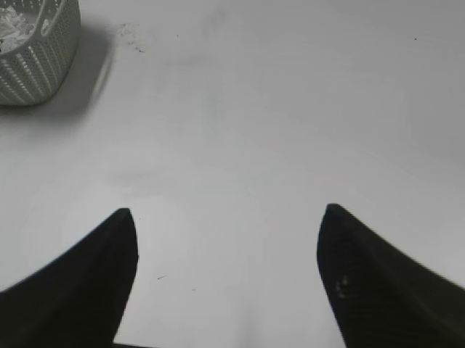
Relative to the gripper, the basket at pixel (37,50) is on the left.
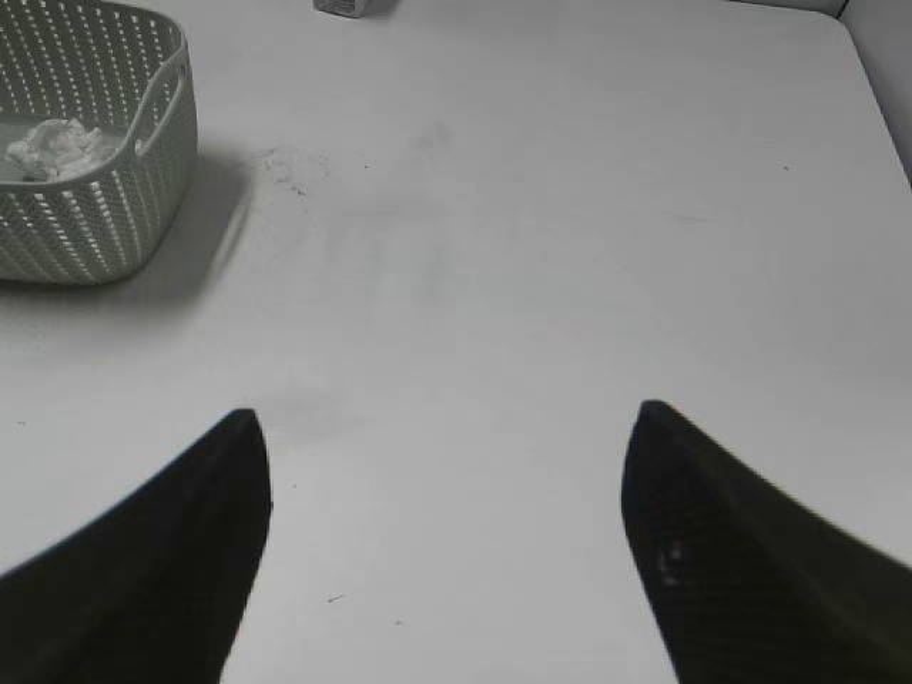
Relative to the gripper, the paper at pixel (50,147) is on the left.
